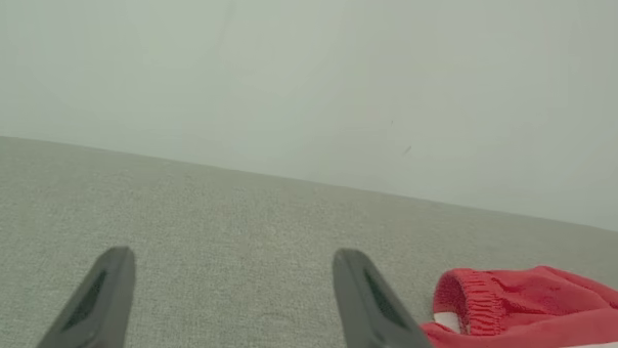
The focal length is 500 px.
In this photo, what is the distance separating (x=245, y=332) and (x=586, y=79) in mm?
631

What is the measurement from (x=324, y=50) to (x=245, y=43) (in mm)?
100

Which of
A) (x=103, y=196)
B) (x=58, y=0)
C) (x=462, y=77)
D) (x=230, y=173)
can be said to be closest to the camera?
(x=103, y=196)

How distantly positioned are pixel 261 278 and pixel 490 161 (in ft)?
1.70

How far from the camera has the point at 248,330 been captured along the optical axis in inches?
10.70

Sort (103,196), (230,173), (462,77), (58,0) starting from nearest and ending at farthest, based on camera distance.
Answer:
(103,196) → (230,173) → (58,0) → (462,77)

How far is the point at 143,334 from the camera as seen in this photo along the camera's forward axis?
0.819 ft

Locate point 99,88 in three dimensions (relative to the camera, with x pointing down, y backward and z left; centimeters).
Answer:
(-11.5, -63.4, 27.3)

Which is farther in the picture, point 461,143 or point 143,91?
point 461,143

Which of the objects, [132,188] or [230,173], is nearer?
[132,188]

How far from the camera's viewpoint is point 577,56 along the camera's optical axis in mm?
711

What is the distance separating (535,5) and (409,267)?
0.45 metres

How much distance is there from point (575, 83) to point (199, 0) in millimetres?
493

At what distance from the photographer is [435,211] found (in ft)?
1.64

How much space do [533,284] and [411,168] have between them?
43.2cm

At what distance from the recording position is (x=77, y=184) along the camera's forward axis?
0.39m

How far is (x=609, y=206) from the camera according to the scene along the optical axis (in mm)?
797

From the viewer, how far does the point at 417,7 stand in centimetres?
66.1

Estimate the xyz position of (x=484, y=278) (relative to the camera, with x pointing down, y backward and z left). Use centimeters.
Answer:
(6.2, -30.7, -10.2)

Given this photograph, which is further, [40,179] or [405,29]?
[405,29]

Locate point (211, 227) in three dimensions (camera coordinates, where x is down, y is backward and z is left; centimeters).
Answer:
(3.9, -36.6, 7.3)

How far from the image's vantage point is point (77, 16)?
0.60 metres

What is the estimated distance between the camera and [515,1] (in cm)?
67.5
